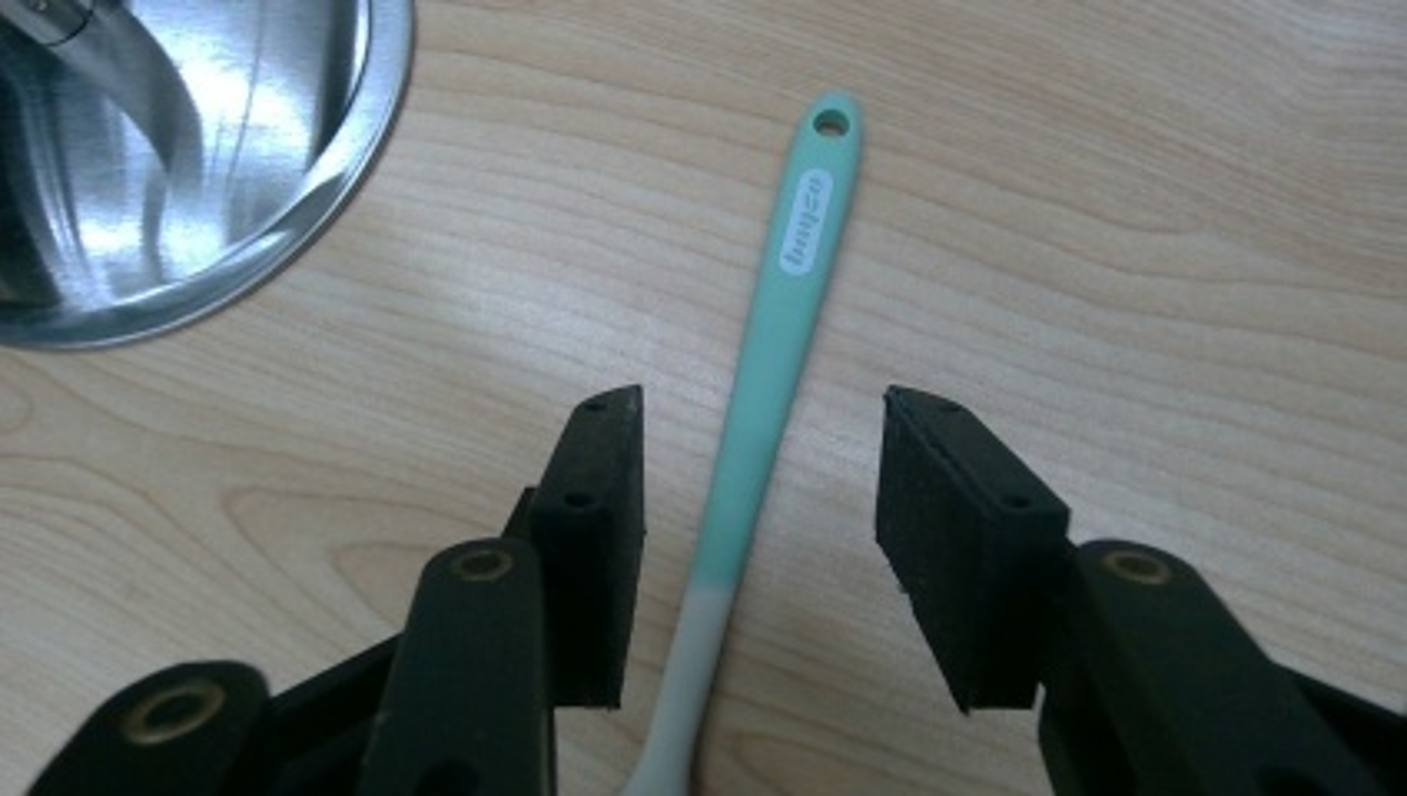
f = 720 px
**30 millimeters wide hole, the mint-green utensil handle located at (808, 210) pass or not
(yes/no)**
yes

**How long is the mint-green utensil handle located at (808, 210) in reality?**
approximately 109 millimeters

